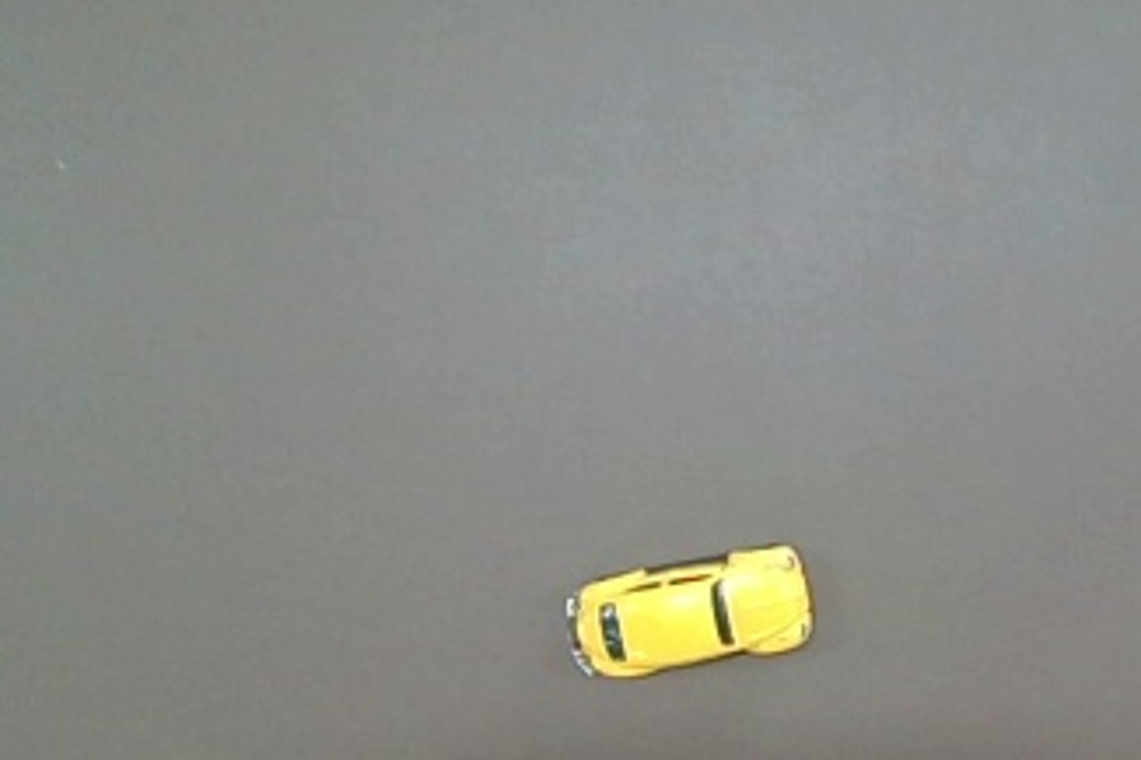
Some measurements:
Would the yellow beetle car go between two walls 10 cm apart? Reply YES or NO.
YES

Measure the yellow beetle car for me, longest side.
About 10.8 cm

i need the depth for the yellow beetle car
About 59.7 cm

